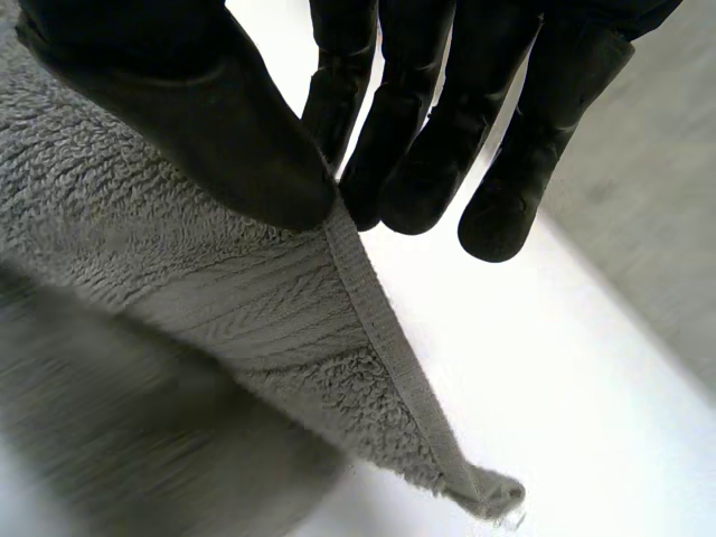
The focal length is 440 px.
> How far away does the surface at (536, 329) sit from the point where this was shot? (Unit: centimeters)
The depth of the surface at (536, 329) is 39.6 cm.
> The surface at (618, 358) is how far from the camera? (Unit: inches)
The surface at (618, 358) appears at a camera distance of 17.6 in.
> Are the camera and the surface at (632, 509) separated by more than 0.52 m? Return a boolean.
False
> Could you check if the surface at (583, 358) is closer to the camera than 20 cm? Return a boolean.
False
